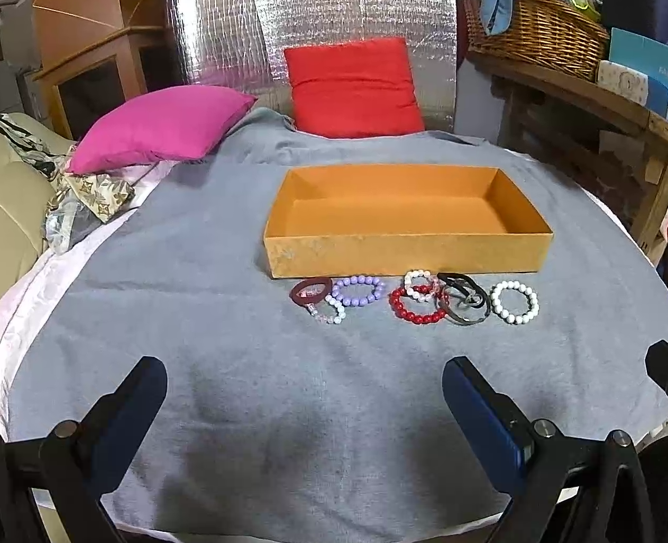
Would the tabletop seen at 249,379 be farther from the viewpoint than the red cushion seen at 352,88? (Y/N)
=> N
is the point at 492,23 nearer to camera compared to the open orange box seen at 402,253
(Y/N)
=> N
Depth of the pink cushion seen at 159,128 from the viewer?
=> about 52.6 cm
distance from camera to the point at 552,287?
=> about 35.6 cm
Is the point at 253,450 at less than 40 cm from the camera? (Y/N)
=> Y
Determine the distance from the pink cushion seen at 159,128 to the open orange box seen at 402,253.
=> about 51.6 cm
